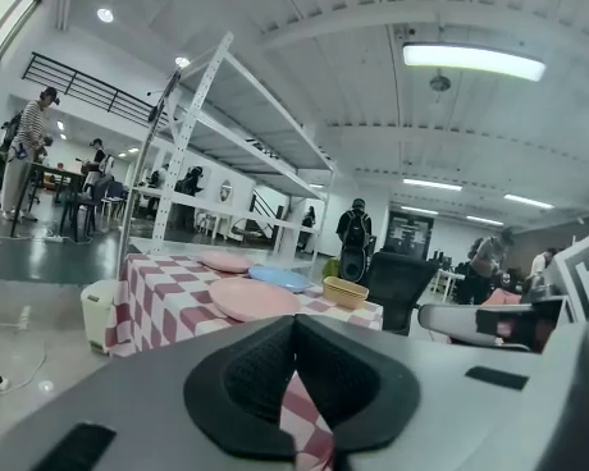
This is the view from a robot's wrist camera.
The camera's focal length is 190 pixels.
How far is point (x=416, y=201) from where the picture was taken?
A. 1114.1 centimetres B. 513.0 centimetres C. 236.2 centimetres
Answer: B
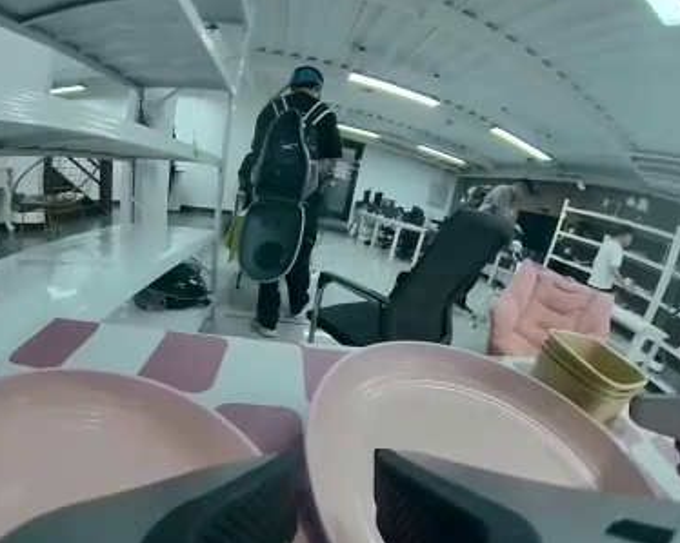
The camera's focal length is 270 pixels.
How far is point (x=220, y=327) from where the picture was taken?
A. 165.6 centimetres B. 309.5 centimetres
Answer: A
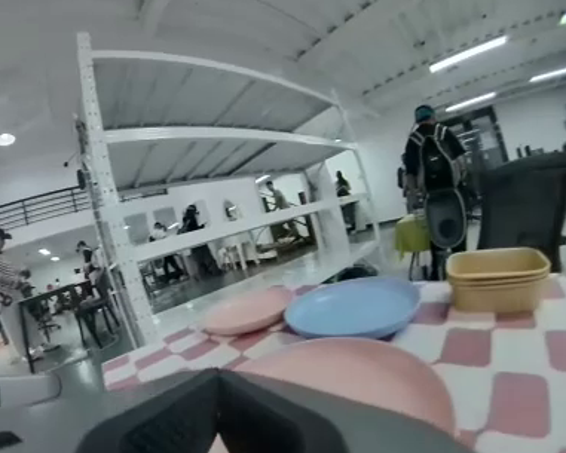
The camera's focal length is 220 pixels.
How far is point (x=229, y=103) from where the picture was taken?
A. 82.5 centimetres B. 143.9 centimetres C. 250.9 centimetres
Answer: B
